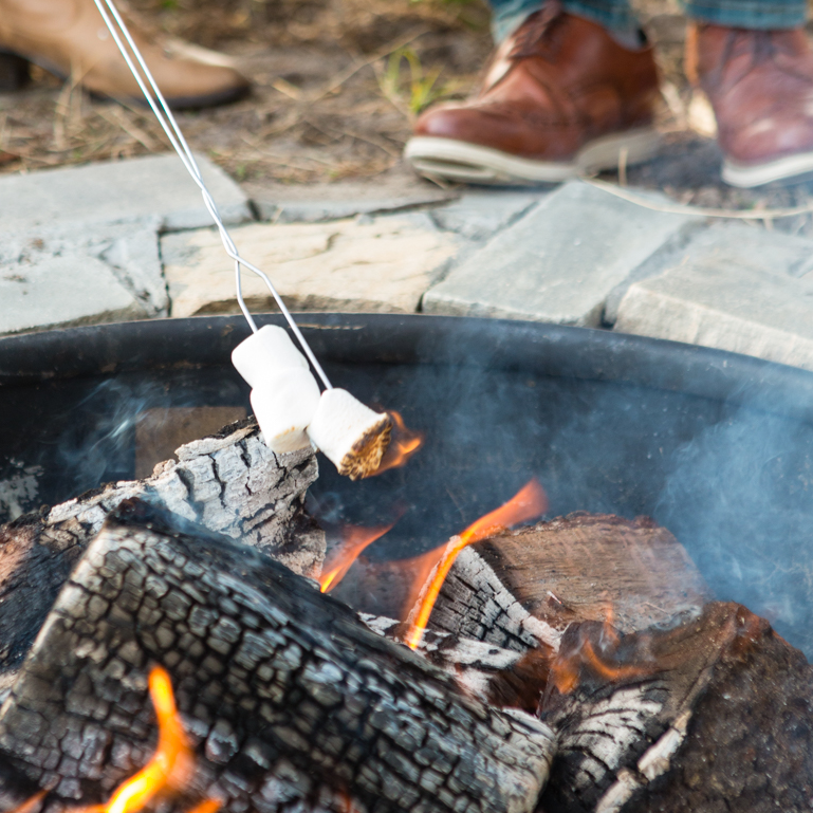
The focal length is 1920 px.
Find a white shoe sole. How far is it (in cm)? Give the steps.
Pixel: (524, 169)
Endpoints: (410, 163), (658, 150)
Span in pixels = √((658 - 410)² + (163 - 150)²) = 248 px
Actual span ≈ 18.8 cm
Depth = focal length · actual span / span in pixels = 1920 · 18.8 / 248 = 145.5 cm
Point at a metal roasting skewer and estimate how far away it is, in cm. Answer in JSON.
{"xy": [143, 81], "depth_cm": 110.2}
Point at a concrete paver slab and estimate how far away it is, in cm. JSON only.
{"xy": [48, 201], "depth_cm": 136.8}
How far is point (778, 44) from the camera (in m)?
1.504
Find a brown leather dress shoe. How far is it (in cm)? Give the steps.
Pixel: (546, 107)
Endpoints: (409, 158), (657, 69)
Span in pixels = √((657 - 409)² + (158 - 69)²) = 263 px
Actual span ≈ 20.6 cm
Depth = focal length · actual span / span in pixels = 1920 · 20.6 / 263 = 150.4 cm
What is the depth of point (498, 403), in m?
1.105
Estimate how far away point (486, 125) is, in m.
1.445
